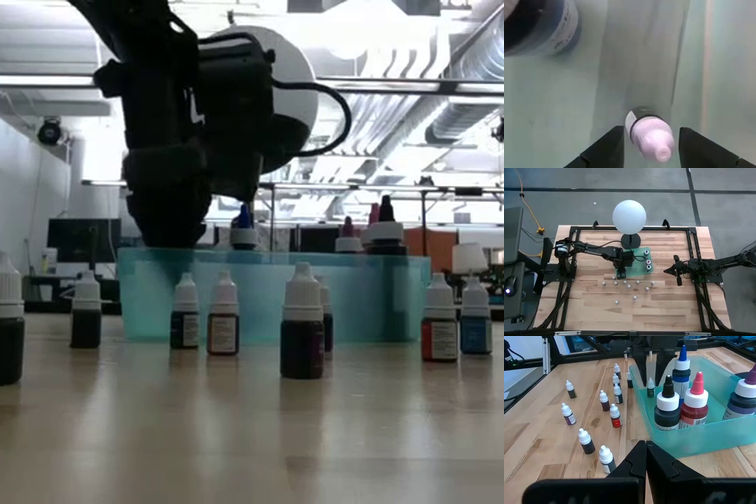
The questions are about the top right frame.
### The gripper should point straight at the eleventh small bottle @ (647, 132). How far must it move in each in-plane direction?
Correction is 5mm to the left and 10mm up.

